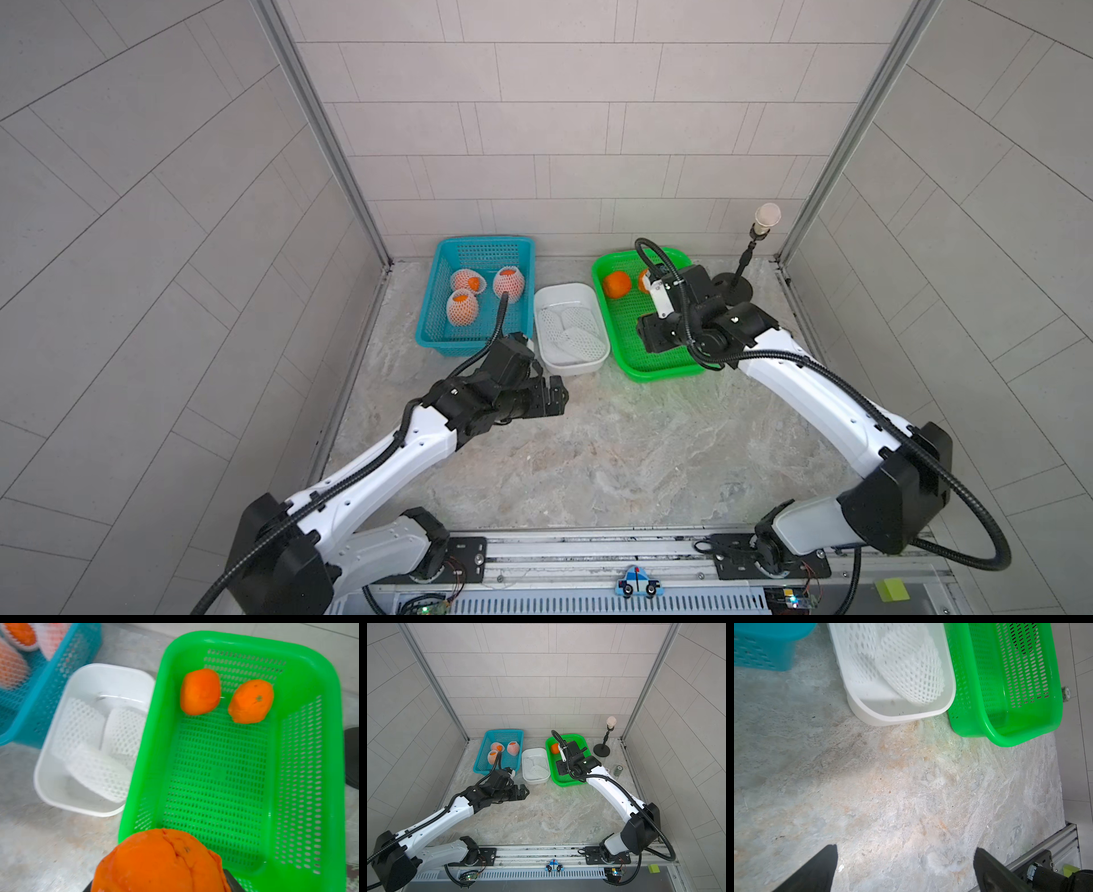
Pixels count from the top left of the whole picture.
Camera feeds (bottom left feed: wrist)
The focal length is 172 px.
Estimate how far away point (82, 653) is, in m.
0.334
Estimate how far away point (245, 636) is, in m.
0.281
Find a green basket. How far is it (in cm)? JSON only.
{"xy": [241, 638], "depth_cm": 28.0}
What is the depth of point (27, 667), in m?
0.373
